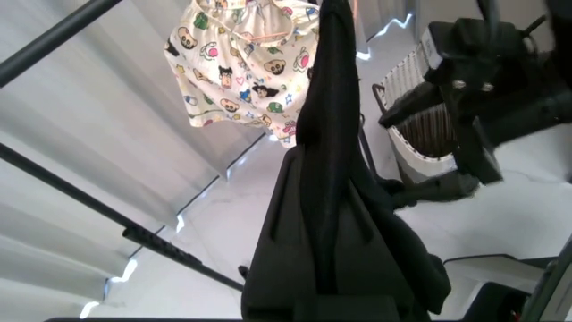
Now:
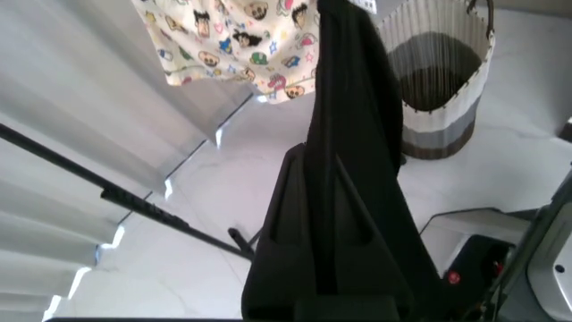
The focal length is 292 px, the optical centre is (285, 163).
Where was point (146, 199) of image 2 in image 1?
[158, 233]
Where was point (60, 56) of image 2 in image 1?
[91, 98]
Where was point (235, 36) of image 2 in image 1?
[254, 88]
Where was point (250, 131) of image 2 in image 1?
[262, 168]
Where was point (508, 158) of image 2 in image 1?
[518, 202]
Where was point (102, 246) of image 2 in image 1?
[112, 279]
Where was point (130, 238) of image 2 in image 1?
[140, 272]
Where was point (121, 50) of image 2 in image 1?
[145, 93]
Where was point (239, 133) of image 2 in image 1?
[252, 170]
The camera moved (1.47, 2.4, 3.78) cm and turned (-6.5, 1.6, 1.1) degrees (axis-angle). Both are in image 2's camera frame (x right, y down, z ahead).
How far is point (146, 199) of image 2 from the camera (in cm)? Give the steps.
In image 1: (158, 233)
Lens distortion: small
With the camera's turn undone = (158, 233) rotated by (6.5, -1.6, -1.1) degrees = (152, 202)
Shift in x = 152 - 146 = 6 px, too small to triangulate
Depth ≈ 165.7 cm
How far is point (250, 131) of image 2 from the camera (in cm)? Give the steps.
In image 1: (262, 168)
Lens distortion: small
With the camera's turn undone = (262, 168) rotated by (6.5, -1.6, -1.1) degrees = (253, 135)
Shift in y = 135 - 131 = 4 px, too small to triangulate
Depth ≈ 163.2 cm
